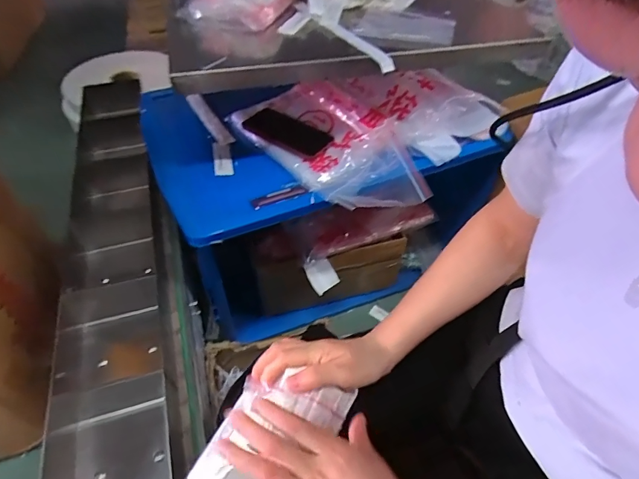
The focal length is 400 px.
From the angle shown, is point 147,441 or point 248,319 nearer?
point 147,441

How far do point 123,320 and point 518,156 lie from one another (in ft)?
1.93

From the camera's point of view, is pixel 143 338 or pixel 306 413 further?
pixel 143 338

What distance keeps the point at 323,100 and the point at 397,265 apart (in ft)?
1.39

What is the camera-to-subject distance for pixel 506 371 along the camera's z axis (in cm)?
40.3

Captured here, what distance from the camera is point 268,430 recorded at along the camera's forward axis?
1.076 ft

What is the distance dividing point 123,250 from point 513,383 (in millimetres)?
653

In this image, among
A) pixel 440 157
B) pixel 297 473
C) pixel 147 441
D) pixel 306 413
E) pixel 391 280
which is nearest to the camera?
pixel 297 473

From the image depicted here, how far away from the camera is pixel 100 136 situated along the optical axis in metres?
0.92

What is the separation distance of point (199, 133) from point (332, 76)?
309mm

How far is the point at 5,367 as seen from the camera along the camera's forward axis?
2.186ft

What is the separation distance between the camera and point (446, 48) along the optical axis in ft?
2.08

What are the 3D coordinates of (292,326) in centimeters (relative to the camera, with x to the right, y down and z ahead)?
(-6.4, 20.6, 94.8)

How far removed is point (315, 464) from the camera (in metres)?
0.31

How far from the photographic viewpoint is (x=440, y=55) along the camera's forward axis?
65.3cm

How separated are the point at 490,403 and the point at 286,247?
521mm

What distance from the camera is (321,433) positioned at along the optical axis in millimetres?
329

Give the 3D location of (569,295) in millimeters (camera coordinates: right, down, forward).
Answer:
(163, 37, 260)

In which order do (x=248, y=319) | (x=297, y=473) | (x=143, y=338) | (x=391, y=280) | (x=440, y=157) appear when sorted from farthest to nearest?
(x=391, y=280) > (x=248, y=319) > (x=440, y=157) > (x=143, y=338) > (x=297, y=473)

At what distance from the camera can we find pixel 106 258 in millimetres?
725

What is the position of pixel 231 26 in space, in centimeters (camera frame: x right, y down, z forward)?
(-14.3, -34.5, 64.7)

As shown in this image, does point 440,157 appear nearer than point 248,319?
Yes

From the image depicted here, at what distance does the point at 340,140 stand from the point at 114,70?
120.0 centimetres
